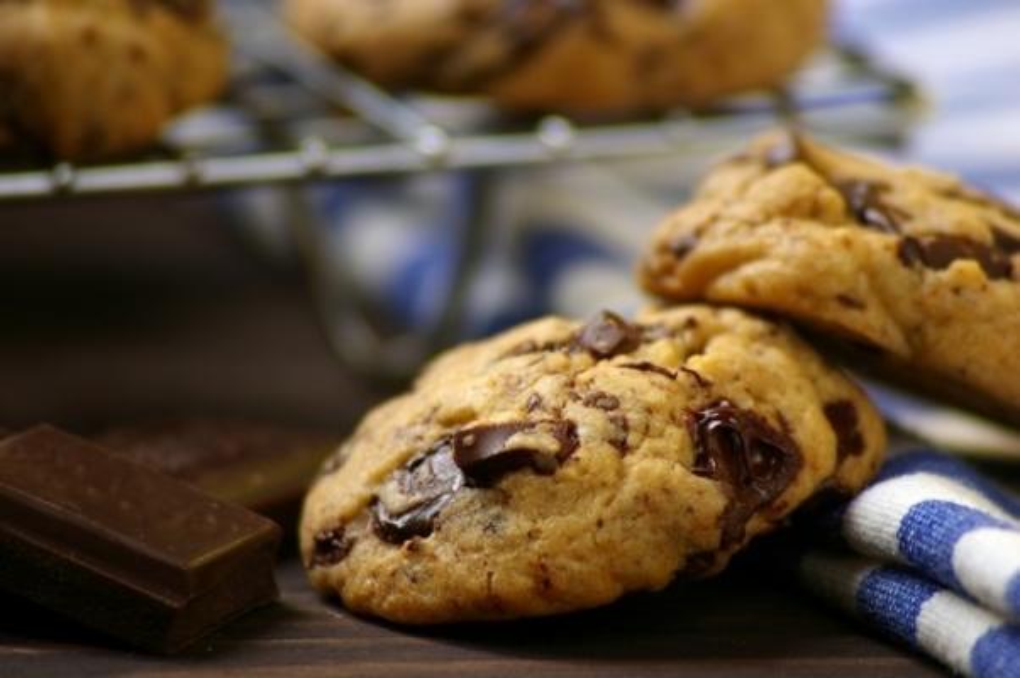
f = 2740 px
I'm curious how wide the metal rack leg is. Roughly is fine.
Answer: about 3 cm
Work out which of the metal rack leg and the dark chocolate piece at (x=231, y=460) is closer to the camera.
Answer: the dark chocolate piece
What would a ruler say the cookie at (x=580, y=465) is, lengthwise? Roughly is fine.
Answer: about 7 cm
